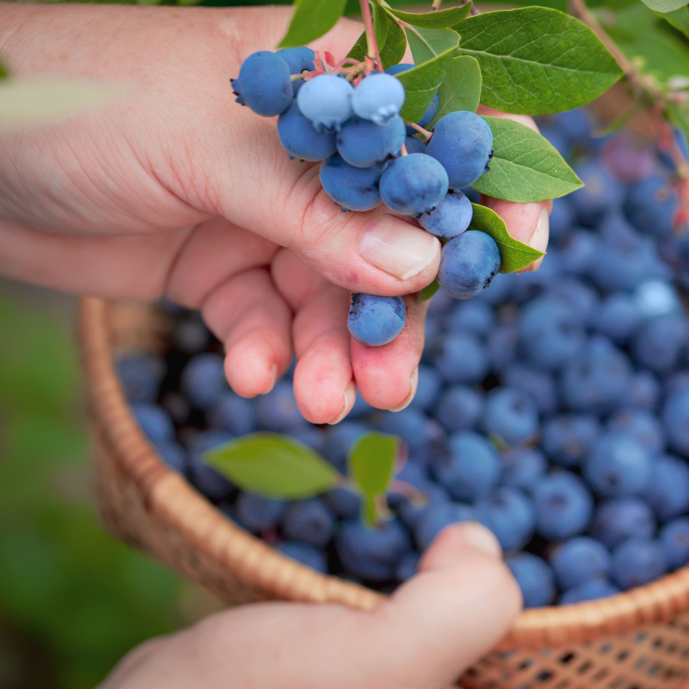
Side to side, the width of the green leaf at (x=536, y=61) is about 0.9 inches.
The blueberry at (x=461, y=147) has a width of 0.6 inches.
The estimate for the length of the cluster of blueberry at (x=379, y=163) is 2.5 inches.
The green leaf at (x=536, y=61) is at a depth of 8.3 inches.
